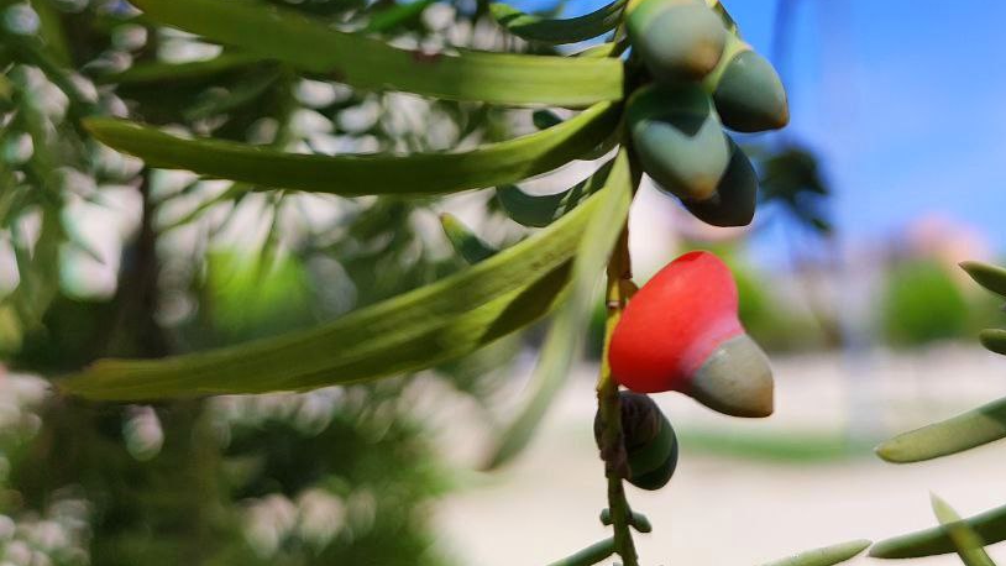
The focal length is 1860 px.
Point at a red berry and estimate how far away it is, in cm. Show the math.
Pixel: (691, 339)
Edges: (640, 288), (764, 414)
Apparent span = sqrt((764 - 640)**2 + (414 - 288)**2) = 177 px
Physical span ~ 1.5 cm
Distance from the camera = focal length * physical span / apparent span = 1860 * 1.5 / 177 = 15.8 cm
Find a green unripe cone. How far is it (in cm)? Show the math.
Pixel: (677, 139)
Edges: (646, 85), (711, 195)
Apparent span = sqrt((711 - 646)**2 + (195 - 85)**2) = 128 px
Physical span ~ 1.1 cm
Distance from the camera = focal length * physical span / apparent span = 1860 * 1.1 / 128 = 16.0 cm
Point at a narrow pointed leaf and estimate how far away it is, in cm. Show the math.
Pixel: (363, 330)
Edges: (69, 392), (569, 272)
Apparent span = sqrt((569 - 69)**2 + (392 - 272)**2) = 514 px
Physical span ~ 4.1 cm
Distance from the camera = focal length * physical span / apparent span = 1860 * 4.1 / 514 = 14.8 cm
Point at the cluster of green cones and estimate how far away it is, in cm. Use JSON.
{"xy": [697, 103], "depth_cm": 16.2}
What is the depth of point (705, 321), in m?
0.161
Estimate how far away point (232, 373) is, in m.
0.142
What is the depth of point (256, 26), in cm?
14.3
